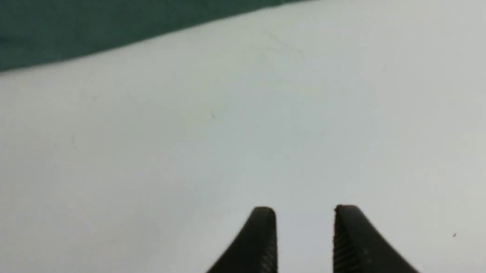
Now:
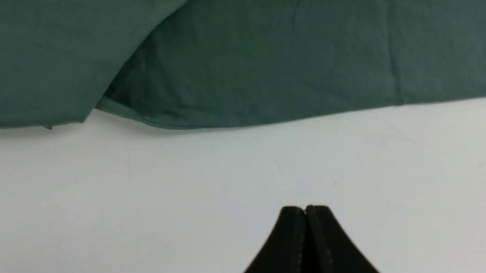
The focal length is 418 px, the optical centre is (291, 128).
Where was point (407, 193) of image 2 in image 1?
[298, 119]
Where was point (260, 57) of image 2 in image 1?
out of view
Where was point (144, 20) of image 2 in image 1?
out of view
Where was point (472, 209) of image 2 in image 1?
[375, 127]
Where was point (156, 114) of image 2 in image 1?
out of view
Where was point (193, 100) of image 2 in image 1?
out of view
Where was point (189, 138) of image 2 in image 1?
out of view
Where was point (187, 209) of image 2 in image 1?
[26, 174]
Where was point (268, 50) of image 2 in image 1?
out of view
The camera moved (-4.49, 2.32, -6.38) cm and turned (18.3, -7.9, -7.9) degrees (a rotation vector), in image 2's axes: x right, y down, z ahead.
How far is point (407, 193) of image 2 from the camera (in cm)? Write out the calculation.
In image 1: (298, 119)
Lens distortion: small
Corrected for the turn = (298, 119) rotated by (-18.3, 7.9, 7.9) degrees = (350, 262)
Parallax in y = 262 - 193 = 69 px
Pixels from centre = 262 - 128 = 134 px
Depth = (focal length * move down - pixels from centre * move ahead) / parallax = (418 * 2.32 - 134 * (-6.38)) / 69 = (969.76 - (-854.92)) / 69 = 1824.68 / 69 = 26.4 cm
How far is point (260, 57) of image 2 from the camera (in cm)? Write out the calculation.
In image 1: out of view, so can't triangulate
Depth by eye ~ 27.9 cm
